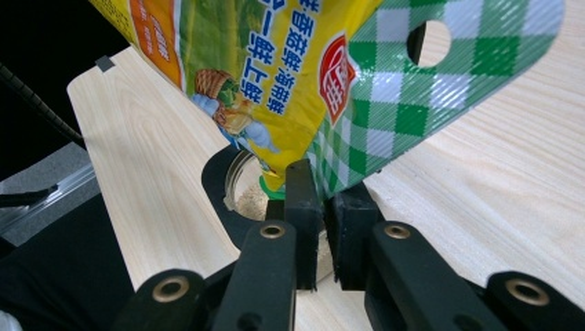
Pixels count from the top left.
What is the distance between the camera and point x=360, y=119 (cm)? ~6.3 centimetres
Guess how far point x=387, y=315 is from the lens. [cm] ~6.8 centimetres
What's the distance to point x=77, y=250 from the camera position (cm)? ~37.0 centimetres
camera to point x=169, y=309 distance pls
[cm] ~5.3 centimetres
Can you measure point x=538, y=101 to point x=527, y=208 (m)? ~0.104 metres
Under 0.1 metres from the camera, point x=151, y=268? no
